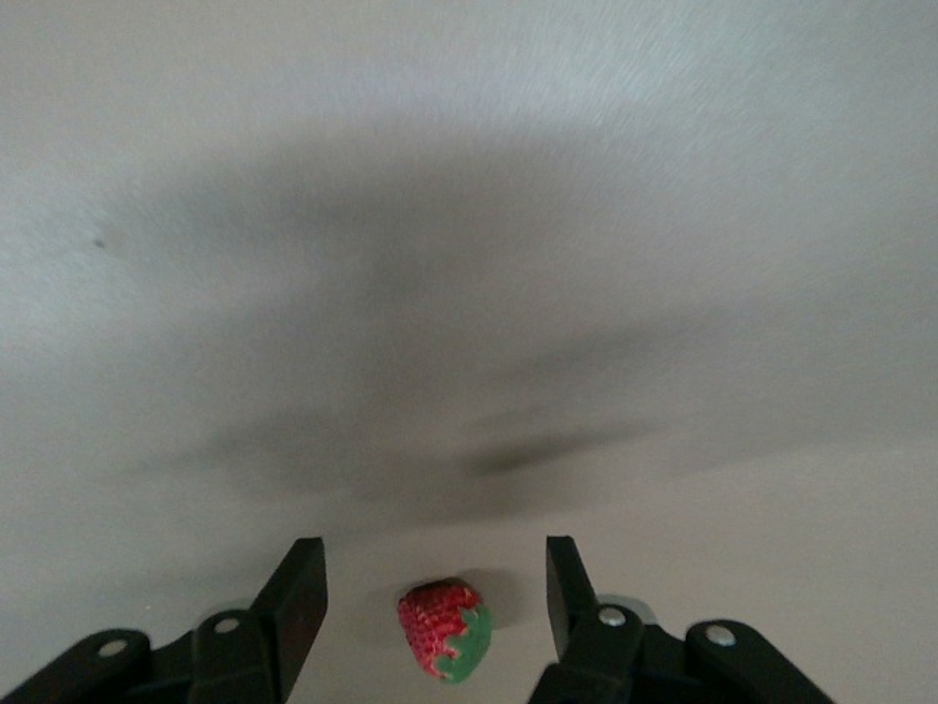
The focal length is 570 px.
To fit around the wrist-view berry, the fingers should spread 3.3 centimeters.
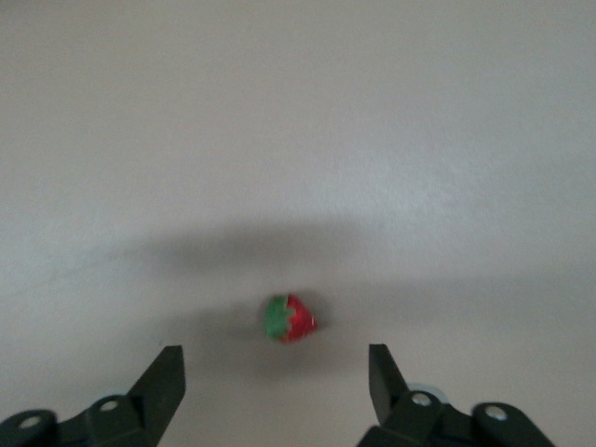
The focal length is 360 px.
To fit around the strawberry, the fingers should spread 3.7 centimeters.
